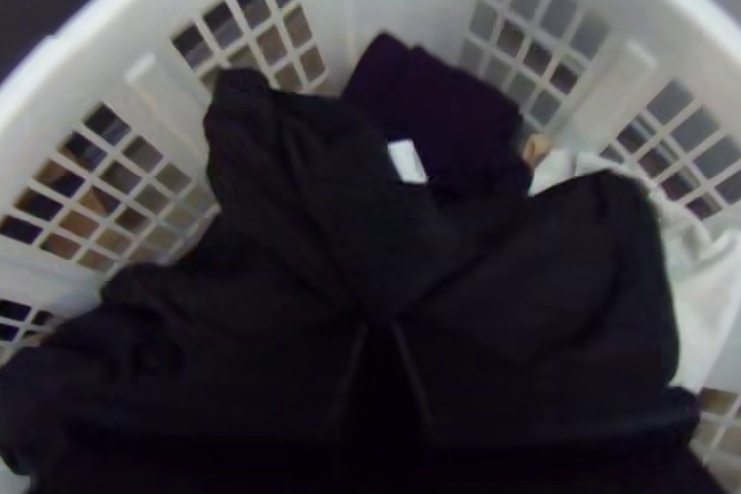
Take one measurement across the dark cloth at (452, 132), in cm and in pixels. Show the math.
Real size ≈ 12.9 cm
Opposite edges: (351, 77), (530, 175)
Size in the image = √((530 - 351)² + (175 - 77)²) = 204 px
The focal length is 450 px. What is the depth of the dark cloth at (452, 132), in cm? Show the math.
Distance = focal length · real size / size in the image = 450 · 12.9 / 204 = 28.5 cm
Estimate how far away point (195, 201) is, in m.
0.323
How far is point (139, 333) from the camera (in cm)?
23.8
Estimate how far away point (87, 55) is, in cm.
18.5
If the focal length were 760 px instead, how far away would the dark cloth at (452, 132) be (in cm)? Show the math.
Distance = focal length · real size / size in the image = 760 · 12.9 / 204 = 48.1 cm
